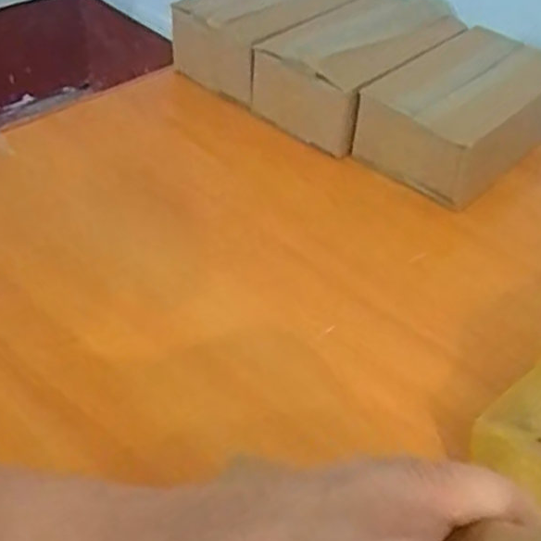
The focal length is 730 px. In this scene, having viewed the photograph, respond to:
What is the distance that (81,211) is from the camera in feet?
2.063

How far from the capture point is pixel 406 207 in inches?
24.00

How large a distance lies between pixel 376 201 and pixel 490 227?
101 millimetres

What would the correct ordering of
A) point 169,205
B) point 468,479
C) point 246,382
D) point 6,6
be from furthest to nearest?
point 6,6
point 169,205
point 246,382
point 468,479

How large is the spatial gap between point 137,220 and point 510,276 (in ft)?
0.995

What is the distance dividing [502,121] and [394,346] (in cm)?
22.8

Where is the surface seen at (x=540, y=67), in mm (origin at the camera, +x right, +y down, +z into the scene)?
(256, -193, 676)

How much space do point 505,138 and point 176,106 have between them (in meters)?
0.322

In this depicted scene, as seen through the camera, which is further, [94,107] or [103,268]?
[94,107]

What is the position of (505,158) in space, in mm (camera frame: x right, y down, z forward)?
(213, -101, 652)

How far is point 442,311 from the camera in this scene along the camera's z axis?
53.3 cm

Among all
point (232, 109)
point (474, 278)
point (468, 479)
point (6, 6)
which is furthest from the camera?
point (6, 6)

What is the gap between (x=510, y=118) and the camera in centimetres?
61.0

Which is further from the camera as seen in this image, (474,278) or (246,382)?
(474,278)

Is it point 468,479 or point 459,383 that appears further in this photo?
point 459,383

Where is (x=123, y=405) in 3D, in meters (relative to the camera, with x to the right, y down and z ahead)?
(-0.095, 0.087, 0.478)

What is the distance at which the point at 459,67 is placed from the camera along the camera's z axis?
69.2 centimetres

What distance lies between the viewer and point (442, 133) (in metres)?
0.582

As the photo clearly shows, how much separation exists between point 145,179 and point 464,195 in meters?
0.280

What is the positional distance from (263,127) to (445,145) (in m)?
0.188

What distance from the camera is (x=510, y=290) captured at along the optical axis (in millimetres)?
545

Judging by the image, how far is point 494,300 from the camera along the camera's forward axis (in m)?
0.538

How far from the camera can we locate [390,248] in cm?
56.5
